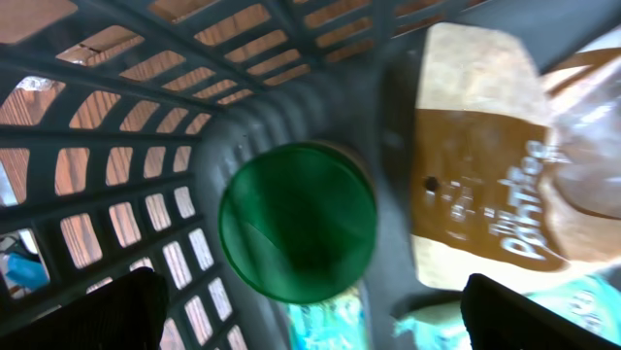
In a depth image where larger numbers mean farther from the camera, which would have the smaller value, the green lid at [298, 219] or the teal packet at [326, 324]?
the green lid
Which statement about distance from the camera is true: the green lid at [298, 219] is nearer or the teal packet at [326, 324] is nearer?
the green lid is nearer
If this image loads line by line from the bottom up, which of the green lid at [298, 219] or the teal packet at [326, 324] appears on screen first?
the teal packet
